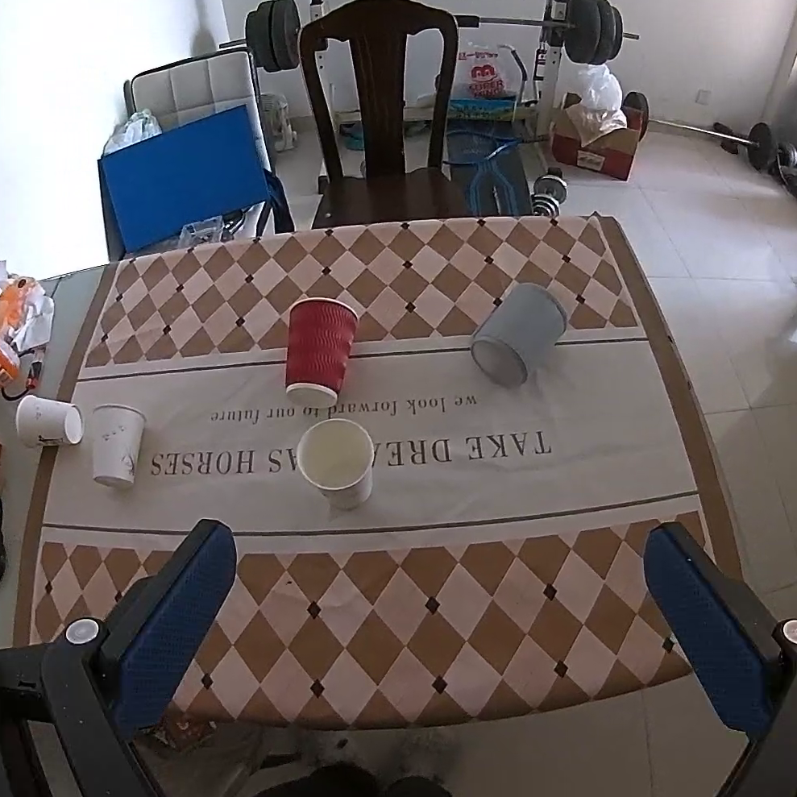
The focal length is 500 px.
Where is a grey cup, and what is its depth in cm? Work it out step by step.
Pixel: (529, 321)
Endpoints: (486, 373), (550, 295)
Size in pixels = √((550 - 486)² + (373 - 295)²) = 101 px
Actual size ≈ 12.3 cm
Distance = focal length · actual size / size in pixels = 500 · 12.3 / 101 = 60.9 cm
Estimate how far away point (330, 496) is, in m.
0.477
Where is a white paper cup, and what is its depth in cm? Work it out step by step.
Pixel: (337, 452)
Endpoints: (296, 463), (371, 463)
Size in pixels = 371 - 296 = 75 px
Actual size ≈ 7.4 cm
Distance = focal length · actual size / size in pixels = 500 · 7.4 / 75 = 49.3 cm
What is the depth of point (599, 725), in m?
0.922
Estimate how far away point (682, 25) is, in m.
1.823
